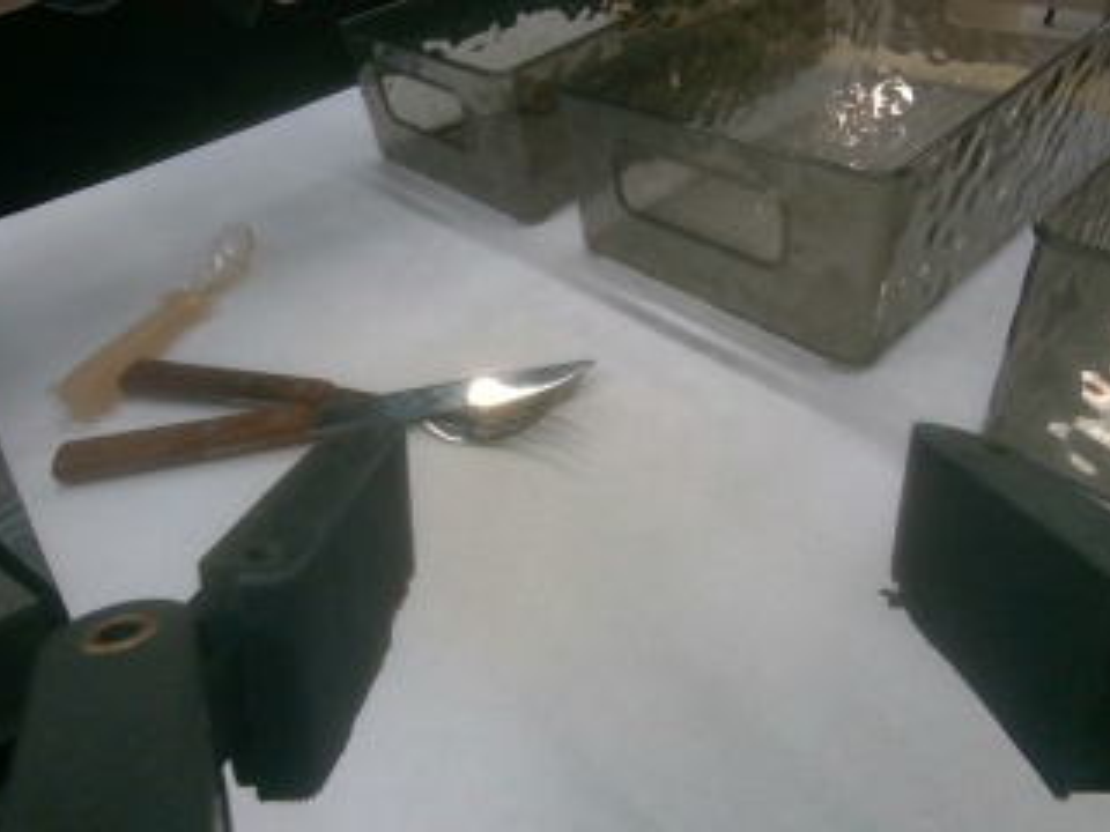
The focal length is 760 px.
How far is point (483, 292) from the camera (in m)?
0.342
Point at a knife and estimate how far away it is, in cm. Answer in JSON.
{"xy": [303, 407], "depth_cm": 28.3}
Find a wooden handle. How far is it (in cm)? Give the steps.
Pixel: (98, 459)
Edge pixels: (52, 466), (309, 422)
Size in the image = √((309 - 52)² + (466 - 422)²) = 261 px
Actual size ≈ 9.7 cm
Distance from the camera = focal length × actual size / size in the image = 760 × 9.7 / 261 = 28.2 cm
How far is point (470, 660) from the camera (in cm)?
20.8
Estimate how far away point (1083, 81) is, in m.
0.291
